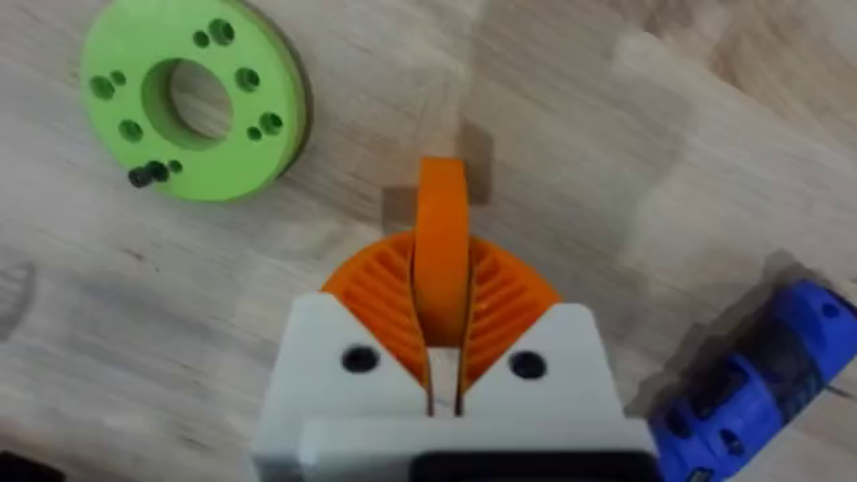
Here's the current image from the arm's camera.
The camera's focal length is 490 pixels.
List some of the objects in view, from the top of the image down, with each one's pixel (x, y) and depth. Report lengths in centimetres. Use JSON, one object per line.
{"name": "green plastic ring", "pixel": [130, 54], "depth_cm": 19.8}
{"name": "black screw", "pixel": [141, 177], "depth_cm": 21.2}
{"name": "blue power tool", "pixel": [806, 335], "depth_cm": 25.2}

